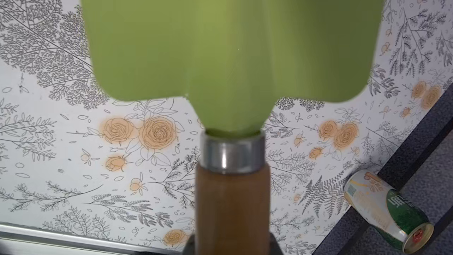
<question>How wide must the gripper open to fit around the can located at (389, 210)?</question>
<answer>0.061m</answer>
<question>Report the depth value at the can located at (389, 210).</question>
<answer>0.344m</answer>
